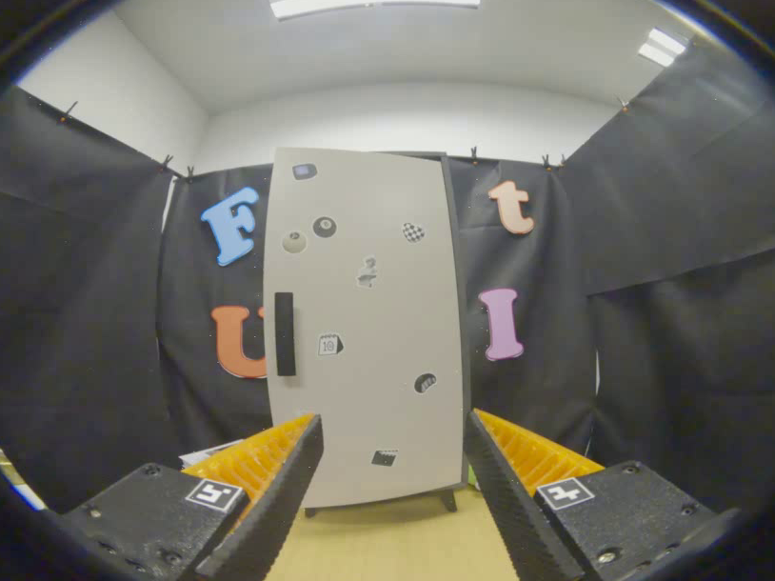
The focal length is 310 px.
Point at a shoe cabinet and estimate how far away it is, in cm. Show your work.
Pixel: (367, 330)
Endpoints: (264, 331), (459, 314)
Apparent span = √((459 - 264)² + (331 - 314)²) = 196 px
Real span ≈ 32.7 cm
Depth = focal length × real span / apparent span = 310 × 32.7 / 196 = 51.7 cm
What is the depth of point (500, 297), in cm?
109.1
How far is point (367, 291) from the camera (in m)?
0.501
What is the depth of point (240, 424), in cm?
93.3
